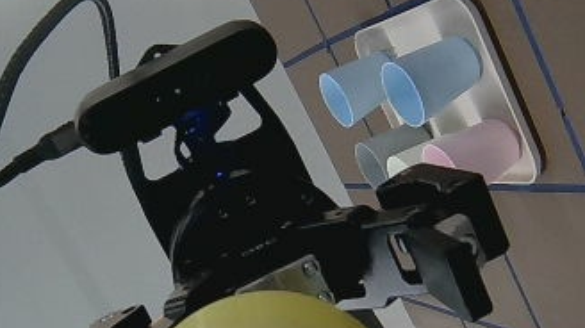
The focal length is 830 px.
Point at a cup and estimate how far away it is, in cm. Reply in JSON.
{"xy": [432, 73], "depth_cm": 85.5}
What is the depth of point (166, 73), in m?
0.32
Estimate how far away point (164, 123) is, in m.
0.33
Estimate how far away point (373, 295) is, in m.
0.29
